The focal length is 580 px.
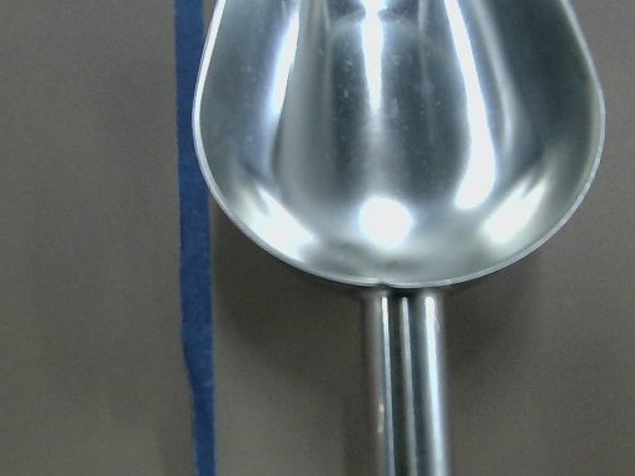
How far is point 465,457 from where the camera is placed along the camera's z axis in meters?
0.169

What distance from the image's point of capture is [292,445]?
6.75 inches

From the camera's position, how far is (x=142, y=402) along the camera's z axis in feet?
0.575

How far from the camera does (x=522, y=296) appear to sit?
17.4cm

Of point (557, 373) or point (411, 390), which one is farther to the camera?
point (557, 373)

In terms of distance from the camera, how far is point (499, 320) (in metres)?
0.174

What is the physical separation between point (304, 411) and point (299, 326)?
25 mm

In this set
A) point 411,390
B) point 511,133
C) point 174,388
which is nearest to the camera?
point 411,390

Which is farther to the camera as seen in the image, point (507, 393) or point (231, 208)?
point (507, 393)

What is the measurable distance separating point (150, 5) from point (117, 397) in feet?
0.421

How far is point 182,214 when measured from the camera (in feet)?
0.599

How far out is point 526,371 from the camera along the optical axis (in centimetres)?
17.1

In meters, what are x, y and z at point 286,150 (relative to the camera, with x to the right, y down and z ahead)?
(-0.009, -0.024, 0.157)

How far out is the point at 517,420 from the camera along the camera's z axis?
170 mm

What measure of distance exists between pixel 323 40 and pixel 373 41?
0.047ft

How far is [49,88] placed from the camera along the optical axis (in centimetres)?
19.1

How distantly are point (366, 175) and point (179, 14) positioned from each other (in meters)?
0.091

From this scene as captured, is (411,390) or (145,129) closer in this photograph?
(411,390)

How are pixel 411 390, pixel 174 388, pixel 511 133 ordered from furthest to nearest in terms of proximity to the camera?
1. pixel 174 388
2. pixel 511 133
3. pixel 411 390

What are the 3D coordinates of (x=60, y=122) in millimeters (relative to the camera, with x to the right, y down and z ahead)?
(-85, -38, 189)

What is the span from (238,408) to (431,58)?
11.6 cm

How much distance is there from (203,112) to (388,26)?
60 mm

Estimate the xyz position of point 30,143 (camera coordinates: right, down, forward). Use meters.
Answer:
(-0.095, -0.031, 0.188)
